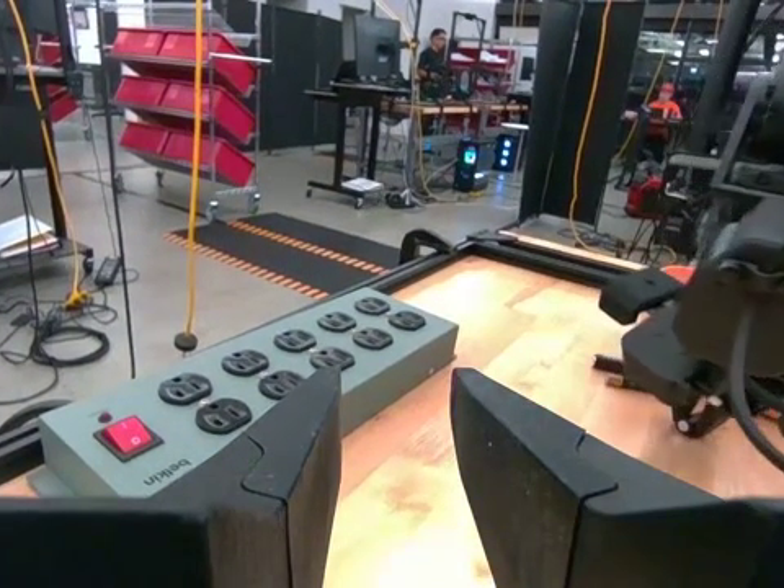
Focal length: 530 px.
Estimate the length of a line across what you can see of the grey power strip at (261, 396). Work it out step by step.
True size ~ 33.1 cm
Edge pixels: (35, 486), (449, 322)
Size in the image = sqrt((449 - 35)**2 + (486 - 322)**2) = 445 px
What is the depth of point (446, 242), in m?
0.747
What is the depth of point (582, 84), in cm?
325.6
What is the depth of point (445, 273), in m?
0.712
